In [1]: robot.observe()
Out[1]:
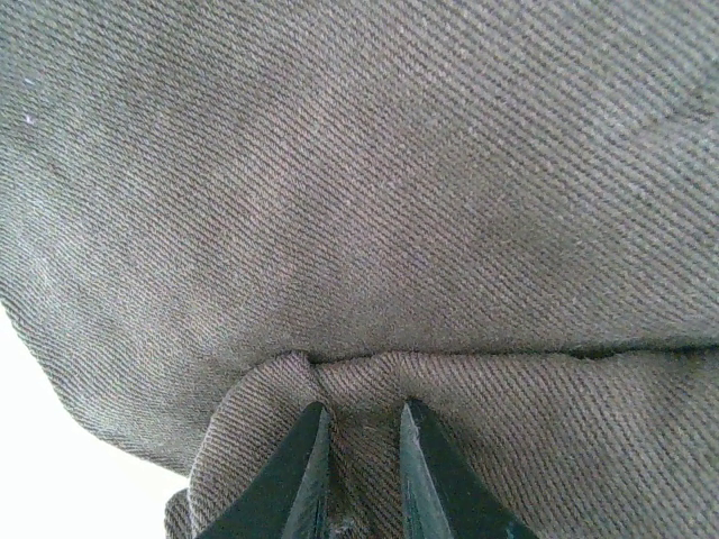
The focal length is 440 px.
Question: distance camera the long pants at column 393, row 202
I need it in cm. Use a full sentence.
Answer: The long pants at column 393, row 202 appear at a camera distance of 8.7 centimeters.

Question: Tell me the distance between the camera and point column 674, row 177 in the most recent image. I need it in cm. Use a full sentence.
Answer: The picture puts point column 674, row 177 in the most recent image at a depth of 7.5 centimeters.

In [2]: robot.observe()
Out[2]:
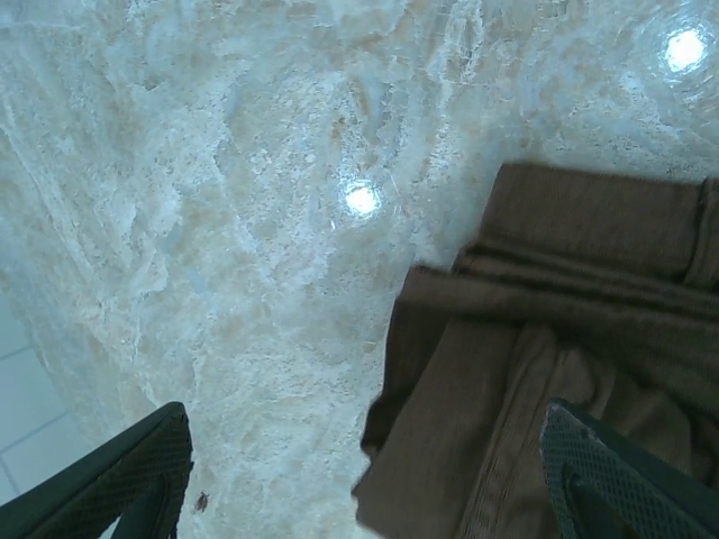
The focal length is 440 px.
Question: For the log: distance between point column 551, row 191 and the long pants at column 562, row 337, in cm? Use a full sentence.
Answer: A straight line from point column 551, row 191 to the long pants at column 562, row 337 would be 6.8 centimeters long.

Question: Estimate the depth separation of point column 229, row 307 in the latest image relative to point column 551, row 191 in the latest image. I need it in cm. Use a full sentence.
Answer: Relative to point column 551, row 191 in the latest image, point column 229, row 307 in the latest image is further back by 7.8 centimeters.

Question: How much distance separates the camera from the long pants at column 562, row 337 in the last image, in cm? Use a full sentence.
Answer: The camera's distance to the long pants at column 562, row 337 in the last image comes out to 19.8 centimeters.

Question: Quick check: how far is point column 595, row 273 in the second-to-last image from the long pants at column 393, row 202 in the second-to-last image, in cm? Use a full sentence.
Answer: The estimated distance from the long pants at column 393, row 202 in the second-to-last image to point column 595, row 273 in the second-to-last image is 4.1 centimeters.

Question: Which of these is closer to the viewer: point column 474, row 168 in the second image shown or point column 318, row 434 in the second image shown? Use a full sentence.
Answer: Comparing point column 474, row 168 in the second image shown and point column 318, row 434 in the second image shown, the smaller distance from the camera belongs to point column 474, row 168 in the second image shown.

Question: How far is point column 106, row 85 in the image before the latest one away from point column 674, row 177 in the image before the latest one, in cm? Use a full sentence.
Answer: The Euclidean distance from point column 106, row 85 in the image before the latest one to point column 674, row 177 in the image before the latest one measures 11.1 centimeters.

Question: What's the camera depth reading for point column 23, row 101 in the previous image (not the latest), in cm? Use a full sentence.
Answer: The distance from the camera to point column 23, row 101 in the previous image (not the latest) is 9.7 centimeters.

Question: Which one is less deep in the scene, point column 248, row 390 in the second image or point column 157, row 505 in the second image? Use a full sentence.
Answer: Of point column 248, row 390 in the second image and point column 157, row 505 in the second image, the camera is closer to point column 157, row 505 in the second image.

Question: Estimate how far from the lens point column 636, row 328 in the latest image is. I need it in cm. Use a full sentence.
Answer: The depth at point column 636, row 328 in the latest image is 18.9 centimeters.

